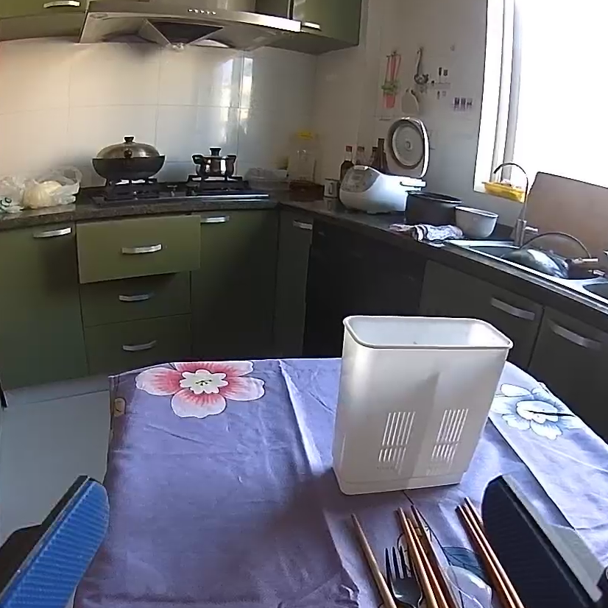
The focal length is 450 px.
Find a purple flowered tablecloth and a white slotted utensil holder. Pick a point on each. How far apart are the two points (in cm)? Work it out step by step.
Purple flowered tablecloth: pixel (225, 535), depth ≈ 35.8 cm
White slotted utensil holder: pixel (419, 407), depth ≈ 37.4 cm
Offset across the image ≈ 19.6 cm
Depth offset = 37.4 − 35.8 = 1.6 cm
Distance = √(offset across the image² + depth offset²) = √(19.6² + 1.6²) = 19.7 cm
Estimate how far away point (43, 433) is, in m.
1.562
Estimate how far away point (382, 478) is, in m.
0.410
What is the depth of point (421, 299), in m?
1.279
